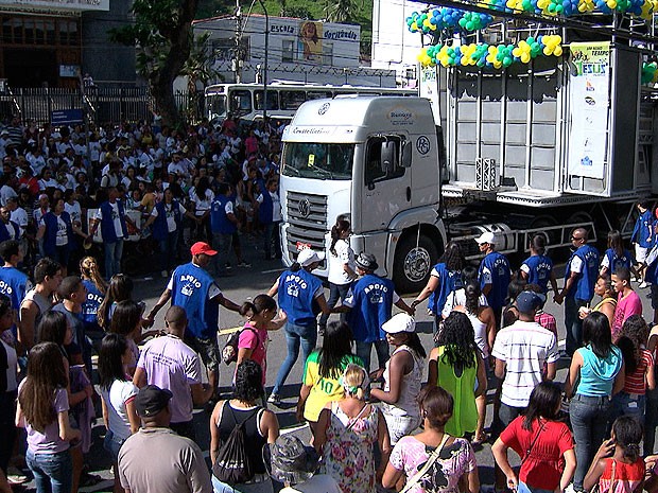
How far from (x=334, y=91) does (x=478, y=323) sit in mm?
28735

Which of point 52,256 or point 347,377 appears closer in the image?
point 347,377

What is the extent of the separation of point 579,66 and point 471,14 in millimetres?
1942

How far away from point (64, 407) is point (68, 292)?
174cm

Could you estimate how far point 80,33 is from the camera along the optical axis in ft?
118

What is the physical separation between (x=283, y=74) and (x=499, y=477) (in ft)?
150

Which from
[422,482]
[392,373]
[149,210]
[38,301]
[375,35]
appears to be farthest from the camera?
[375,35]

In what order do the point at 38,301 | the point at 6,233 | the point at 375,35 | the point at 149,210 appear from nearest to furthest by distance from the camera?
the point at 38,301
the point at 6,233
the point at 149,210
the point at 375,35

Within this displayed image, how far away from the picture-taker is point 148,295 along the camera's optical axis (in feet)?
42.6

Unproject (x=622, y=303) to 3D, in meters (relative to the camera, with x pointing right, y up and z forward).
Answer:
(2.66, -0.52, 7.60)

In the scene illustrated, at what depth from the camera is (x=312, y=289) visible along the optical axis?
801 cm

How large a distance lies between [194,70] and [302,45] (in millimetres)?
17580

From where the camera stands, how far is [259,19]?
5709cm

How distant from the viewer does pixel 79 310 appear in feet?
22.5

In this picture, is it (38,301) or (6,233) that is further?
(6,233)

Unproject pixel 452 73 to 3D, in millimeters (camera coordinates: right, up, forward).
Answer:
(2201, 3080, 14914)

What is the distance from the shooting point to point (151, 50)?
93.1 feet

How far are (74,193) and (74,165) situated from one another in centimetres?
485

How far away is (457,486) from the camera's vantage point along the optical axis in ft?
14.8

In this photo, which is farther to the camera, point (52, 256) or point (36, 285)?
point (52, 256)

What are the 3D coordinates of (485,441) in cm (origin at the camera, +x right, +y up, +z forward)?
(137, -170, 731)

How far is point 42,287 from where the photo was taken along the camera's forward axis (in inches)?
285

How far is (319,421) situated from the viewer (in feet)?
16.9
